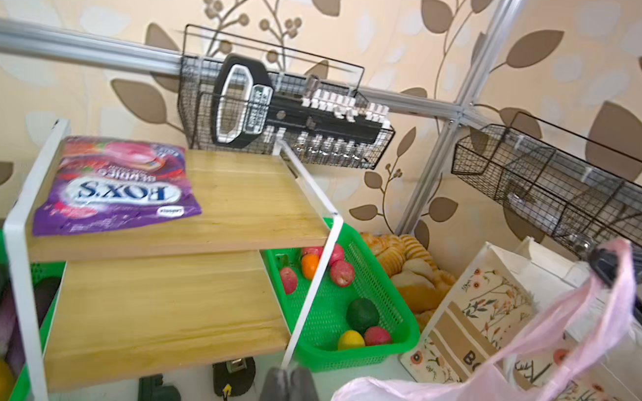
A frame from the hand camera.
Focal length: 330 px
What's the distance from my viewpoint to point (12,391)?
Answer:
Depth: 15.3 inches.
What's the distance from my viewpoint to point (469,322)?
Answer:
Depth: 22.7 inches.
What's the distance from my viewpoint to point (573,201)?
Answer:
Depth: 27.7 inches.
